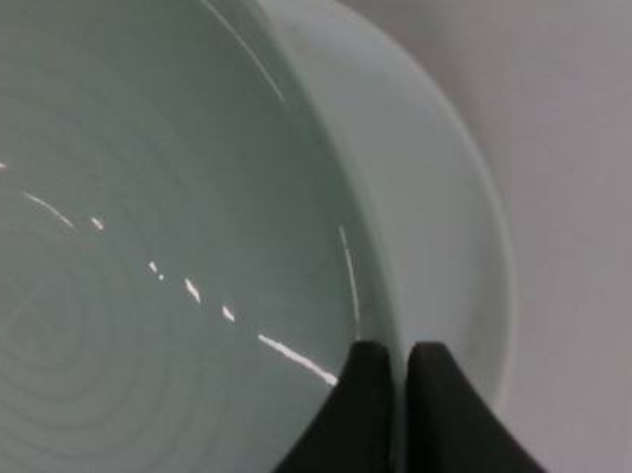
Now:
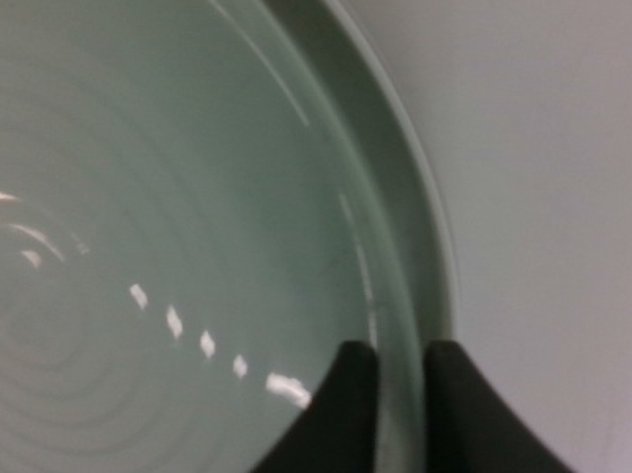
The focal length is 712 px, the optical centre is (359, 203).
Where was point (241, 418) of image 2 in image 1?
hidden
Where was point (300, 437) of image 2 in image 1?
on the gripper
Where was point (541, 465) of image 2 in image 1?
on the gripper
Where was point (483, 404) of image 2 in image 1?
on the gripper
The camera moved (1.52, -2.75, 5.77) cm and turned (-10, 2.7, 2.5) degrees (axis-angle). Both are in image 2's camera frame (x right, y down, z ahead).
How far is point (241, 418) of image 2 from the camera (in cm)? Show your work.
Same point in image 1: hidden, so can't triangulate
Depth by eye ≈ 15.5 cm
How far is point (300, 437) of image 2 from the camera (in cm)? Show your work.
Same point in image 1: it moves with the camera, so can't triangulate
Depth by eye ≈ 8.4 cm
